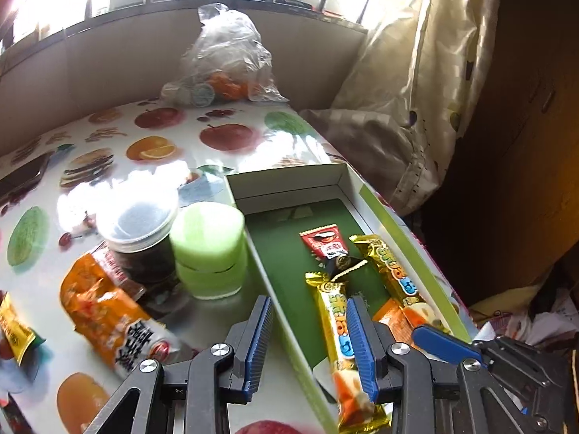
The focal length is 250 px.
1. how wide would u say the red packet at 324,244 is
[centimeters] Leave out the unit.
3.3
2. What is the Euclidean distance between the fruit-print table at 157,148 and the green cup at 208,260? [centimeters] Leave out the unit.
24.7
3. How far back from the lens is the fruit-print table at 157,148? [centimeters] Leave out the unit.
28.0
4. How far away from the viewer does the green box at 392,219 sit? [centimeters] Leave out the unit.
24.2
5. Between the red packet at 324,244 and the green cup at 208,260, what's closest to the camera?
green cup
